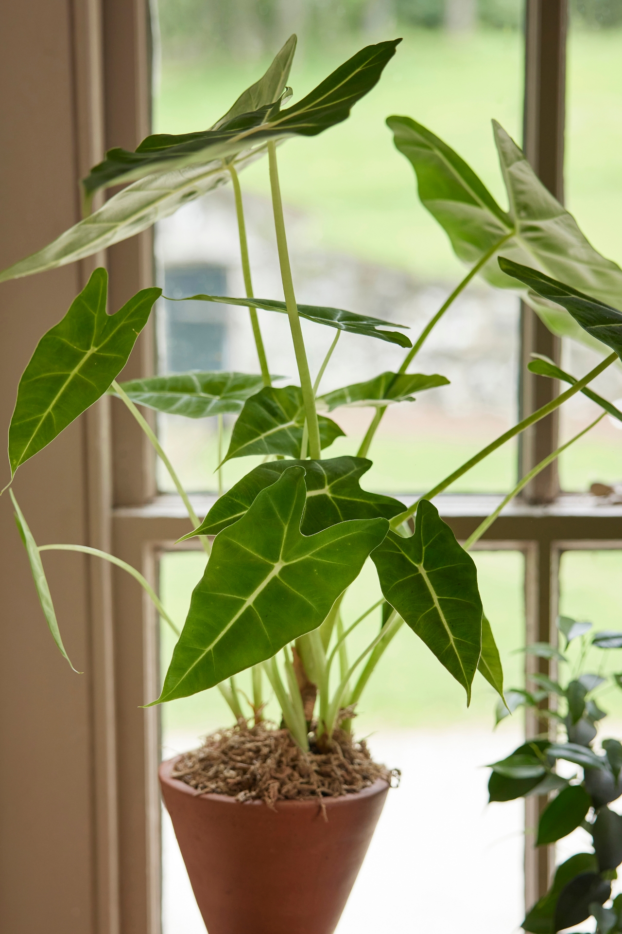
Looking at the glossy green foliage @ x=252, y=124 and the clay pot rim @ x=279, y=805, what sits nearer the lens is the glossy green foliage.
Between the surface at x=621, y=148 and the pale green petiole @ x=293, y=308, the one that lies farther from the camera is the surface at x=621, y=148.
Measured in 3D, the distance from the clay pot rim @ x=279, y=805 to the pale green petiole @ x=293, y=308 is 30.3 cm.
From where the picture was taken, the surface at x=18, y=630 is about 83.3 cm away.
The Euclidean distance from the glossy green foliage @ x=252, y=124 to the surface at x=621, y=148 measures 51.6 cm.
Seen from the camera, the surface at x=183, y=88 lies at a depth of 89.3 cm.
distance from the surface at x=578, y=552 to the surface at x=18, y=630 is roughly 50.0 cm
